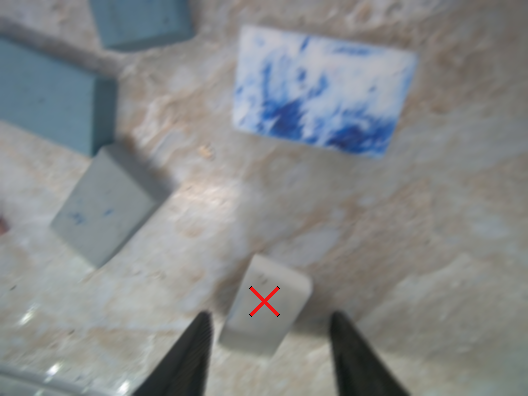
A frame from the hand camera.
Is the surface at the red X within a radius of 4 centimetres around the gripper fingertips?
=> yes
